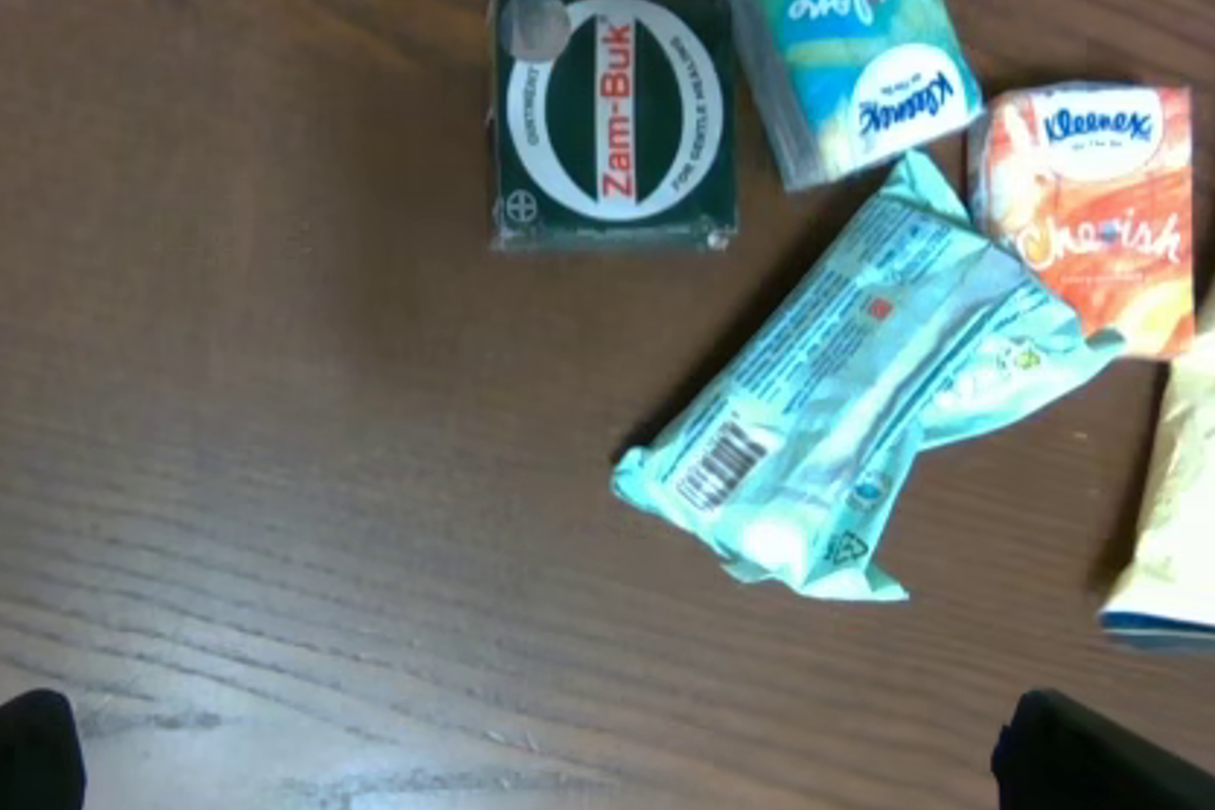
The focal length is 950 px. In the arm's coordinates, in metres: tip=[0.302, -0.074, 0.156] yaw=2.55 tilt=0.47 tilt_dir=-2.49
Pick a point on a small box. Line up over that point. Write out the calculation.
Small box: pixel (616, 59)
Going straight down, the gripper lands at: (432, 529)
Offset right in the picture ≈ 0.043 m
Offset up in the picture ≈ 0.121 m
Picture right, in the arm's axes = (cos(yaw), sin(yaw)) = (cos(2.55), sin(2.55)) = (-0.830, 0.558)
Picture up, in the arm's axes = (-sin(yaw), cos(yaw)) = (-0.558, -0.830)
Move = offset right × picture right + offset up × picture up = 0.043 × (-0.830, 0.558) + 0.121 × (-0.558, -0.830) = (-0.103, -0.076) m
New position = tip + move = (0.302, -0.074) + (-0.103, -0.076) = (0.199, -0.150) m
Length of the move = √((-0.103)² + (-0.076)²) = 0.128 m
Lined up before the move (within 0.02 m)? 0.128 ≥ 0.02, so no
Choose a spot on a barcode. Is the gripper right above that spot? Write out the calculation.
Barcode: pixel (738, 453)
Going straight down, the gripper lands at: (432, 529)
Offset right in the picture ≈ 0.076 m
Offset up in the picture ≈ 0.022 m
Picture right, in the arm's axes = (cos(yaw), sin(yaw)) = (cos(2.55), sin(2.55)) = (-0.830, 0.558)
Picture up, in the arm's axes = (-sin(yaw), cos(yaw)) = (-0.558, -0.830)
Move = offset right × picture right + offset up × picture up = 0.076 × (-0.830, 0.558) + 0.022 × (-0.558, -0.830) = (-0.075, 0.024) m
New position = tip + move = (0.302, -0.074) + (-0.075, 0.024) = (0.227, -0.050) m
Length of the move = √((-0.075)² + 0.024²) = 0.079 m
Lined up (within 0.02 m)? 0.079 ≥ 0.02, so no
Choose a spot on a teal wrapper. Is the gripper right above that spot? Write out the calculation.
Teal wrapper: pixel (919, 348)
Going straight down, the gripper lands at: (432, 529)
Offset right in the picture ≈ 0.121 m
Offset up in the picture ≈ 0.050 m
Picture right, in the arm's axes = (cos(yaw), sin(yaw)) = (cos(2.55), sin(2.55)) = (-0.830, 0.558)
Picture up, in the arm's axes = (-sin(yaw), cos(yaw)) = (-0.558, -0.830)
Move = offset right × picture right + offset up × picture up = 0.121 × (-0.830, 0.558) + 0.050 × (-0.558, -0.830) = (-0.128, 0.026) m
New position = tip + move = (0.302, -0.074) + (-0.128, 0.026) = (0.174, -0.048) m
Length of the move = √((-0.128)² + 0.026²) = 0.131 m
Lined up (within 0.02 m)? 0.131 ≥ 0.02, so no
